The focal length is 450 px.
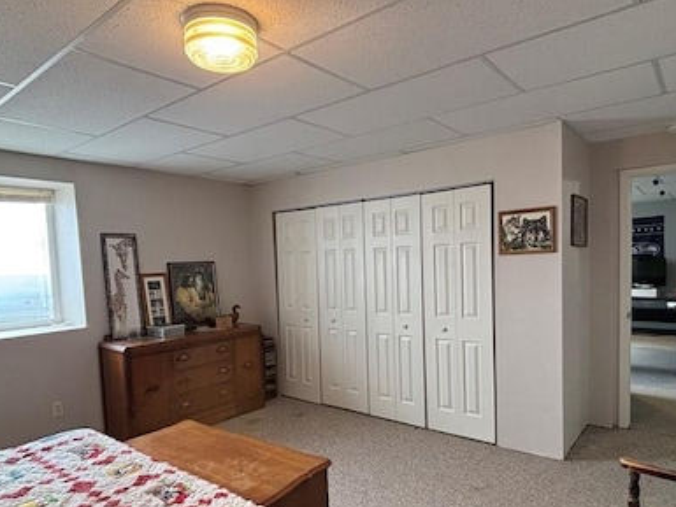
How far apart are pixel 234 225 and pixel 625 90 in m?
3.69

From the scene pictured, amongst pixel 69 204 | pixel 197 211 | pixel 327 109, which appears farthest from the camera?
pixel 197 211

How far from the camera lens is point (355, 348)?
13.8 ft

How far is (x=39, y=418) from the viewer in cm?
342

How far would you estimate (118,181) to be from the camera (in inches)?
159

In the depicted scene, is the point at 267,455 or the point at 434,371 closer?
the point at 267,455

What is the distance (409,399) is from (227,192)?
9.27 ft

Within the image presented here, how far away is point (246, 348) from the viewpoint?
438 cm

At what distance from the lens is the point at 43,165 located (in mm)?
3631

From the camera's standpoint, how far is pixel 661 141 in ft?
10.9

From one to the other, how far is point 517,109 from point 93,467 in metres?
2.88

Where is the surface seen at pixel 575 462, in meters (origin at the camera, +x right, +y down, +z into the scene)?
(1.63, 1.44, 2.90)

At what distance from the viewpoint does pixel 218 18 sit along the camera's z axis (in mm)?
1605

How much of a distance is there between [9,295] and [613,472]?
4.58 m

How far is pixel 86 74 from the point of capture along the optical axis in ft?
7.06

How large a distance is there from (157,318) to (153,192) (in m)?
1.16

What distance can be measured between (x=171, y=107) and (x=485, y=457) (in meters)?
3.02

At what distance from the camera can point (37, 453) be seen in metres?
2.07

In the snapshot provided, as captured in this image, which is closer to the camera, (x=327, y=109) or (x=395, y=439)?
(x=327, y=109)

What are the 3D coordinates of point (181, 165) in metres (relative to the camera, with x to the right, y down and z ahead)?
(-1.35, -0.74, 4.11)

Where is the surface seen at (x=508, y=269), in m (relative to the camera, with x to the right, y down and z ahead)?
(1.25, 0.13, 3.24)

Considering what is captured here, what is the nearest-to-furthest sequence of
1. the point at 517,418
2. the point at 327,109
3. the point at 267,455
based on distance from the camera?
the point at 267,455
the point at 327,109
the point at 517,418

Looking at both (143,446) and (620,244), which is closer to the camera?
(143,446)
